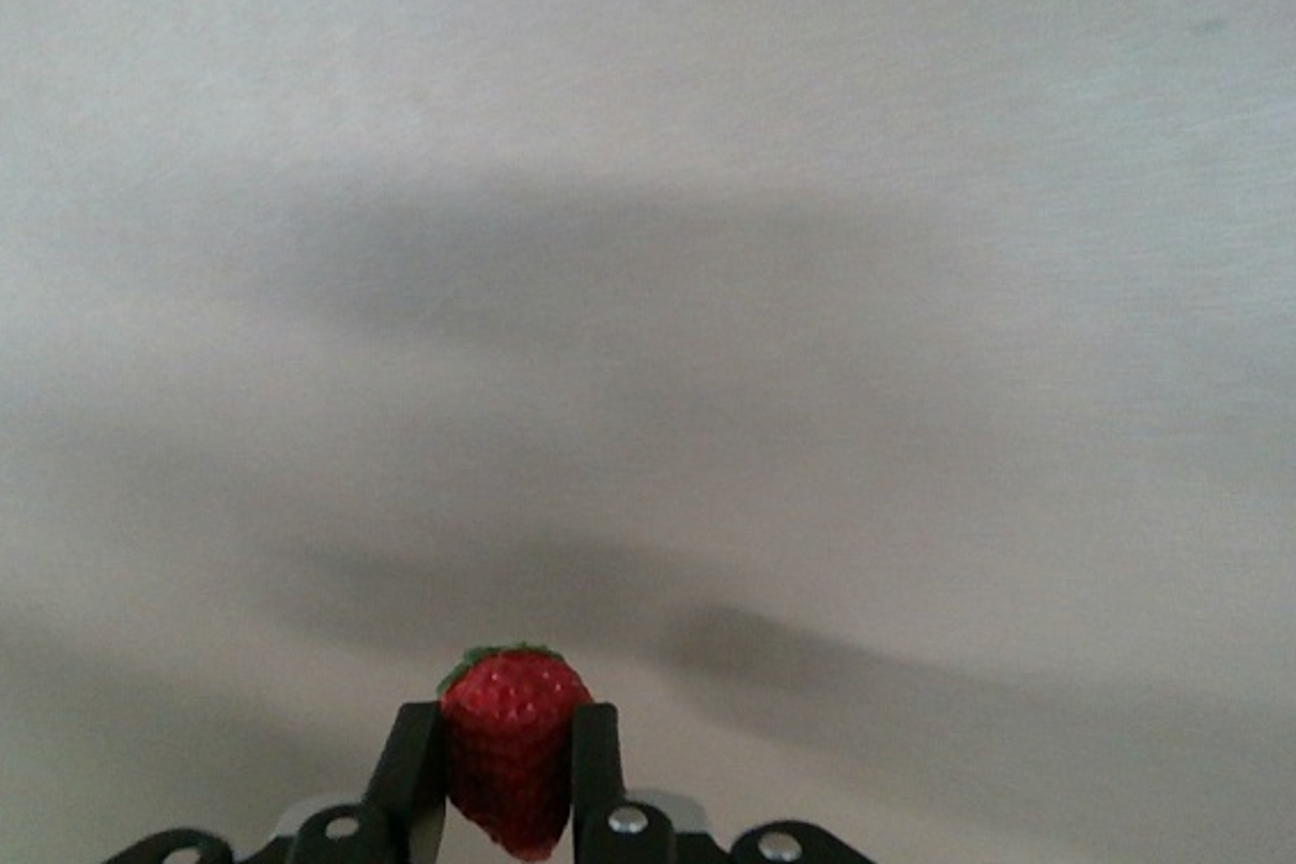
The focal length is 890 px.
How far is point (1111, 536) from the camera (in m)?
0.175
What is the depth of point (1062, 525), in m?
0.177
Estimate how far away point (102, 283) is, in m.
0.250
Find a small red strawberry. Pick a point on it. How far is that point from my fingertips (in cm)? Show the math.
Where the fingertips would meet: at (507, 754), depth ≈ 16.4 cm
Small red strawberry: at (506, 702), depth ≈ 14.9 cm
Forward = object depth − fingertip depth = 14.9 − 16.4 = -1.5 cm
Right of the fingertips ≈ 0.1 cm
Down from the fingertips ≈ -1.4 cm
Total distance = √(forward² + right² + down²) = √((-1.5)² + 0.1² + (-1.4)²) = 2.1 cm
